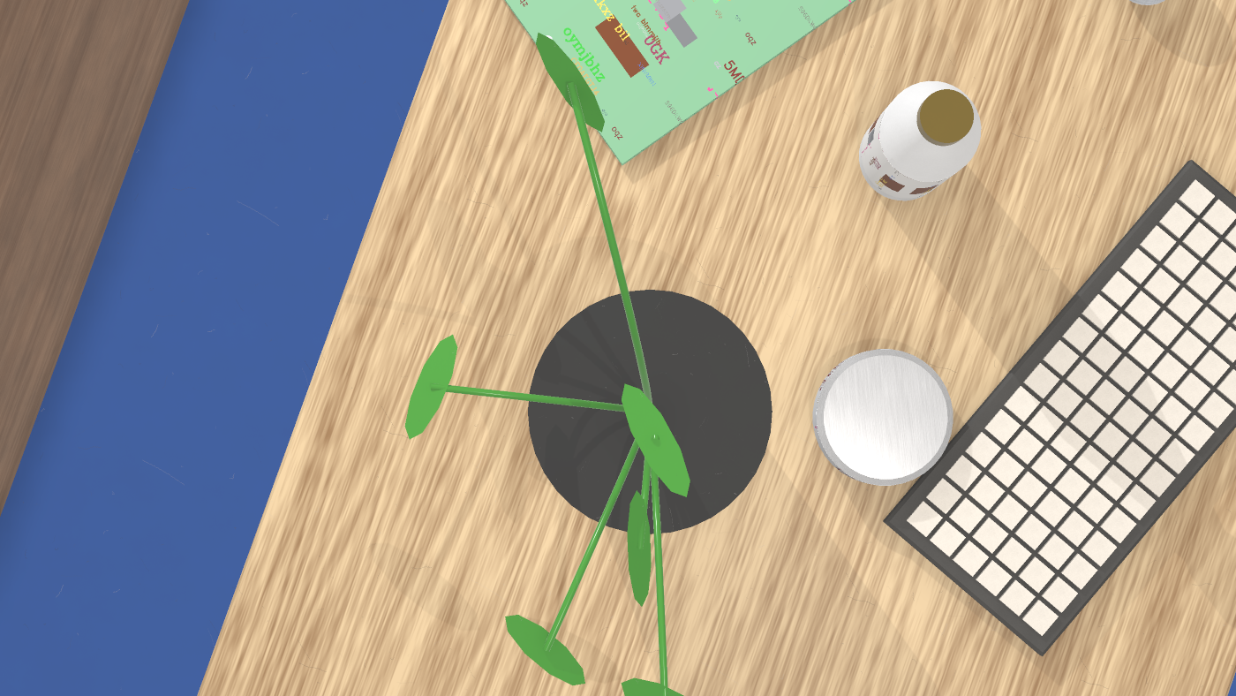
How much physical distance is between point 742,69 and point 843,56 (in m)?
0.066

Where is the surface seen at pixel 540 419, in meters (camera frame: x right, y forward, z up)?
(-0.045, 1.237, -0.041)

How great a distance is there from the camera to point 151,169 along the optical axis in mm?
2062

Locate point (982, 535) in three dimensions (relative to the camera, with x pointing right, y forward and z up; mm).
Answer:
(228, 1345, -118)

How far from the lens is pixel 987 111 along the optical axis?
1.371 meters

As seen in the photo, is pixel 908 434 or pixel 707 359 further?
pixel 908 434

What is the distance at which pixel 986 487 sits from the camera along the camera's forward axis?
1346mm

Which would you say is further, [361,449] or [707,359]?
[361,449]

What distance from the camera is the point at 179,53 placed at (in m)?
2.066

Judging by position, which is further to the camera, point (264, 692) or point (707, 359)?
point (264, 692)

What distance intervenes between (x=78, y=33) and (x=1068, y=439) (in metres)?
0.896

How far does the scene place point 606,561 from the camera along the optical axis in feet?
4.465

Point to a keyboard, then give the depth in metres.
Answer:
(1092, 422), 1.347 metres

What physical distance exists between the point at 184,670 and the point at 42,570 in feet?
0.547

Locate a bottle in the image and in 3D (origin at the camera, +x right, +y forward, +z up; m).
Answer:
(920, 140), at (0.171, 1.213, 0.117)

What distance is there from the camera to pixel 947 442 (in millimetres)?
1332

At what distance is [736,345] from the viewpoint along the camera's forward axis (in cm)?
123.9

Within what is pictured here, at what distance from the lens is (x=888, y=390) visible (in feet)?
4.363

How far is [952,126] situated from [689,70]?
229mm
